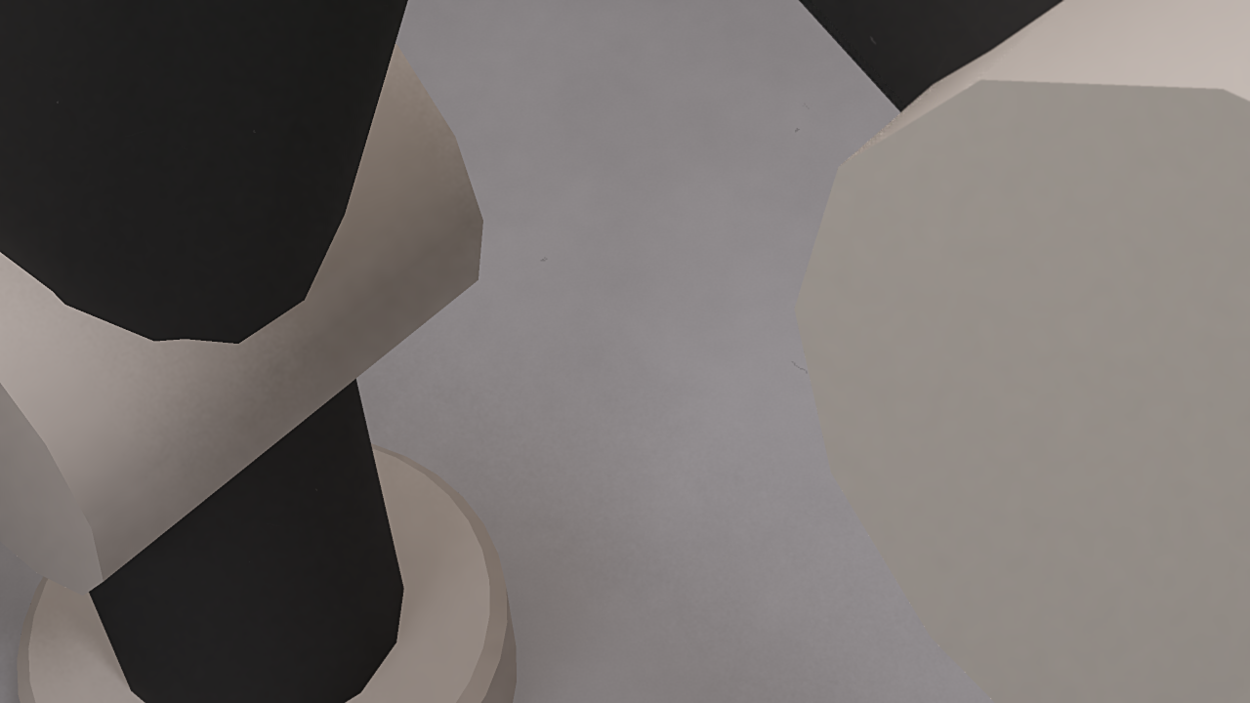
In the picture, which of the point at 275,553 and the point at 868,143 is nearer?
the point at 868,143

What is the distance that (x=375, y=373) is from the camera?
2.045 ft

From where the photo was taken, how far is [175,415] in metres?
0.385

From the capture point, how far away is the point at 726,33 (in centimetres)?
72.1

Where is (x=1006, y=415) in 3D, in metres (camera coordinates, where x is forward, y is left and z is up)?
(0.180, -0.033, -0.006)

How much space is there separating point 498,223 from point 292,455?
238 mm

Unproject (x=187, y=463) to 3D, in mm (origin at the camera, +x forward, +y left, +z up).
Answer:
(393, 84, -21)

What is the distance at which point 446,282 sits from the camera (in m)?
0.433

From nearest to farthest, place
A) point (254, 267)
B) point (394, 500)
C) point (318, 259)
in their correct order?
point (254, 267) < point (318, 259) < point (394, 500)

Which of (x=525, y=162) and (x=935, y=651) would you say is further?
(x=525, y=162)

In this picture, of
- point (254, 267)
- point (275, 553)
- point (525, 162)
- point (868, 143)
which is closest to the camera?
point (868, 143)

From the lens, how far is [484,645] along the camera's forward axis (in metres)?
0.514

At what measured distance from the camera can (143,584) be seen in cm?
45.4

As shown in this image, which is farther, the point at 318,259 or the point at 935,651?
the point at 935,651

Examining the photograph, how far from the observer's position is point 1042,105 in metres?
0.154

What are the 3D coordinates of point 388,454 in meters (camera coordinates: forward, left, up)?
(0.557, 0.064, -0.028)

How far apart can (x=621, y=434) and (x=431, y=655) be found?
4.47 inches

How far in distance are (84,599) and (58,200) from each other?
21.7 cm

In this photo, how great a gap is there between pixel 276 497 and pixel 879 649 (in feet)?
0.606

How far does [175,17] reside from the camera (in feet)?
0.934

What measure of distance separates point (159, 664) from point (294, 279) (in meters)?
0.138

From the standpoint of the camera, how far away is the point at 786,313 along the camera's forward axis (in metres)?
0.631

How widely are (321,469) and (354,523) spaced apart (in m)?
0.027
